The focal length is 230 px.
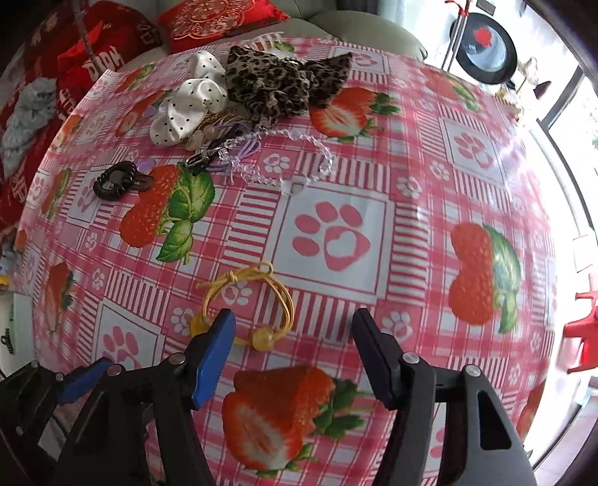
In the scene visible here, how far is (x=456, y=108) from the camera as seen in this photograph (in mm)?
169

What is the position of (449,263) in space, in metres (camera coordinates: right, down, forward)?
(0.103, 0.005, 0.127)

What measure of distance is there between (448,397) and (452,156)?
0.603ft

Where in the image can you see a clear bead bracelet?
(292, 157)

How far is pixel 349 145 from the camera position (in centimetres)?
15.6

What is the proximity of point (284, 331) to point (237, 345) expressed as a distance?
0.029m

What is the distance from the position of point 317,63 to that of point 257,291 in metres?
0.196

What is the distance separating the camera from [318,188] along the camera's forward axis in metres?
0.147

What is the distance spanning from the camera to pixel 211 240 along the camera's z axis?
14.3 cm

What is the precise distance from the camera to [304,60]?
7.84 inches

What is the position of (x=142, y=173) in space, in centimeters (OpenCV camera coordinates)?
(-13.5, -7.3, 16.4)

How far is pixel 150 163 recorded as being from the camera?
0.552ft

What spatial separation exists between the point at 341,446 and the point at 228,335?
97 millimetres

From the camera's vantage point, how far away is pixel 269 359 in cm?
12.0

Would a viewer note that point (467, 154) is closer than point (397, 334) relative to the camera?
No

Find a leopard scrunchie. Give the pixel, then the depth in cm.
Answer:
(283, 84), 14.2 cm

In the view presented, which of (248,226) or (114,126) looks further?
(114,126)

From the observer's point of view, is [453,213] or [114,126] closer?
[453,213]

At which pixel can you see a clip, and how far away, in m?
[119,181], 0.157 m

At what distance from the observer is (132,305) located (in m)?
0.134

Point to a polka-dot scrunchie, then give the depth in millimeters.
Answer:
(186, 100), 139 millimeters
